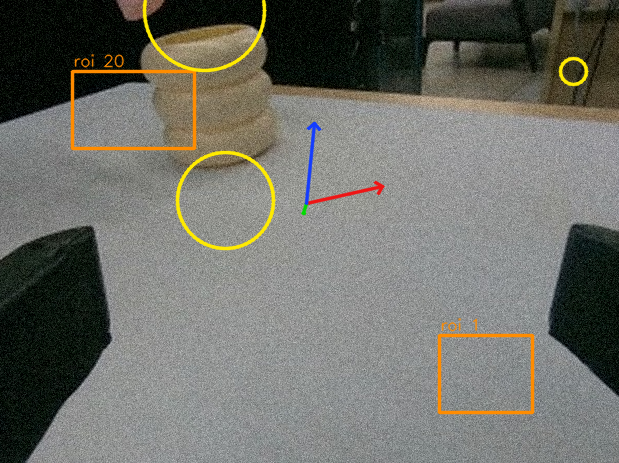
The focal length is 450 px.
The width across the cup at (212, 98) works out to 9.6 centimetres.
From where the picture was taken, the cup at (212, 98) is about 35.2 centimetres away.
